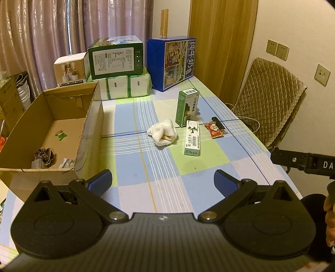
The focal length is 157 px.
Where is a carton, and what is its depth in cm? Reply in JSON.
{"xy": [92, 117], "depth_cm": 33.7}
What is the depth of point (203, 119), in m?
0.54
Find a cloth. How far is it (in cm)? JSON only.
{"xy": [163, 134], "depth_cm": 41.1}
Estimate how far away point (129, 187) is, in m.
0.33
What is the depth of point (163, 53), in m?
0.56
